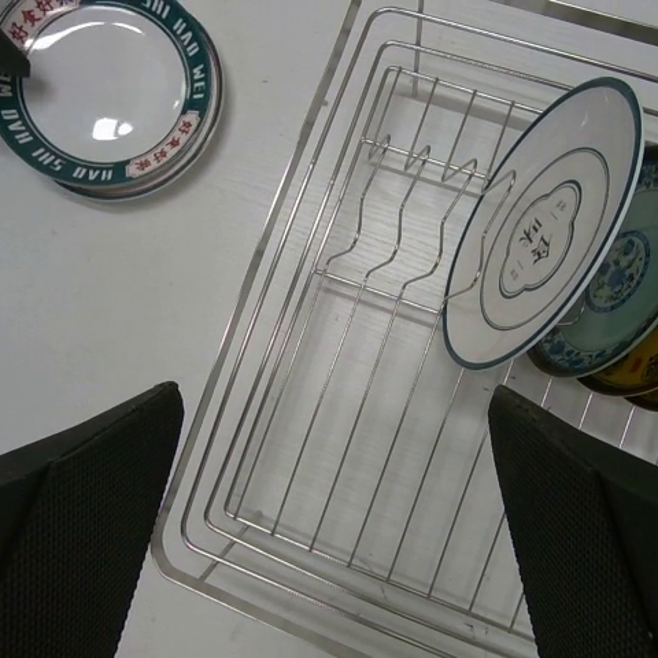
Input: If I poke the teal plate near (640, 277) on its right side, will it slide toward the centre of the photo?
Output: Yes
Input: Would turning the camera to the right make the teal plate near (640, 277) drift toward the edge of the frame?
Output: No
